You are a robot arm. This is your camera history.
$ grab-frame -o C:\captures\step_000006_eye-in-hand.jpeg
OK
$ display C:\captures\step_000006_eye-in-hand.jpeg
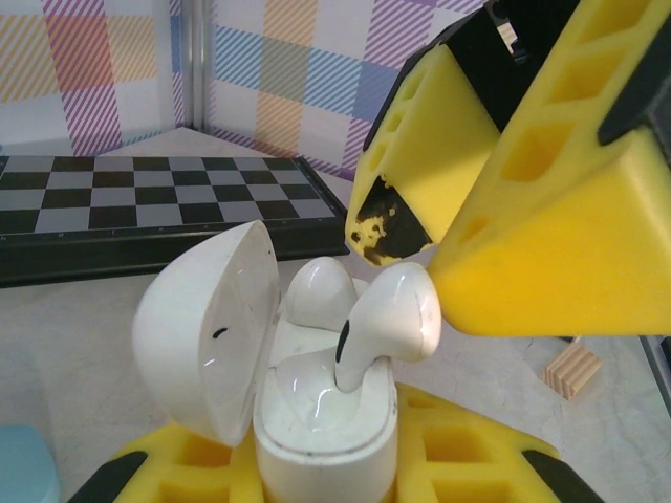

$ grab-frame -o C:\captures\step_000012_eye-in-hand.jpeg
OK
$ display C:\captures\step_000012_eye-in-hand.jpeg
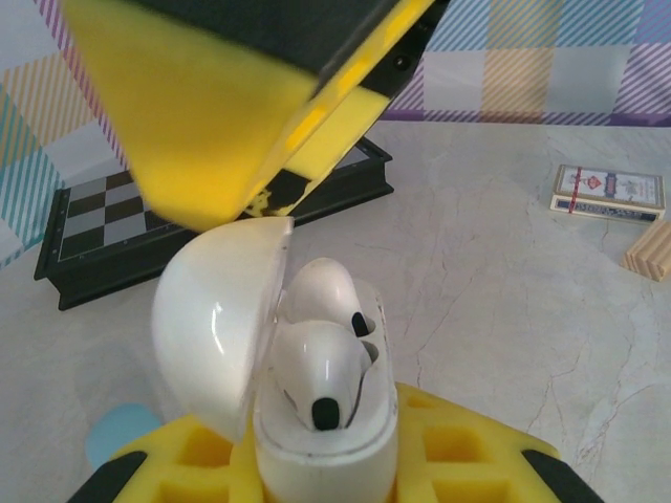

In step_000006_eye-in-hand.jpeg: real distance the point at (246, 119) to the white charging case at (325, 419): 77 centimetres
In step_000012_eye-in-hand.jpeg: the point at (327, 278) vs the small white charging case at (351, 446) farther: the point at (327, 278)
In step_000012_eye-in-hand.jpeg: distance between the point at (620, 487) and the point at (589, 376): 7 centimetres
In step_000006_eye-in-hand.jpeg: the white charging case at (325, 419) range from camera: 5 centimetres
